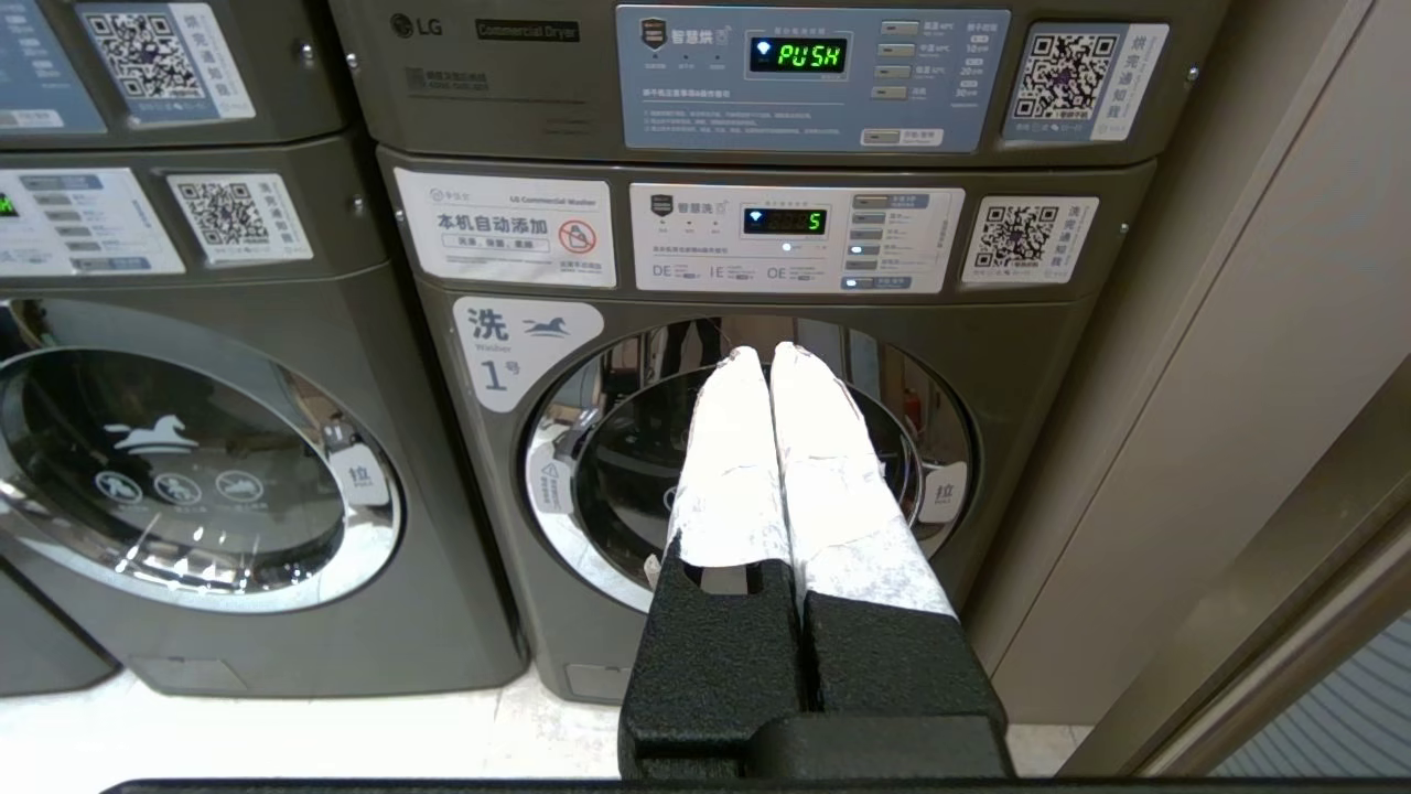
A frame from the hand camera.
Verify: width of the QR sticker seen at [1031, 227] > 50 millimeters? yes
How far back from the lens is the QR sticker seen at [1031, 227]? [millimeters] approximately 625 millimeters
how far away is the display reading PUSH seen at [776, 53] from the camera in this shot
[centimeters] approximately 52.1 centimeters
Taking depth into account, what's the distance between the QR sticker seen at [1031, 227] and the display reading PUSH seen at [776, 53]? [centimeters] approximately 27.4 centimeters
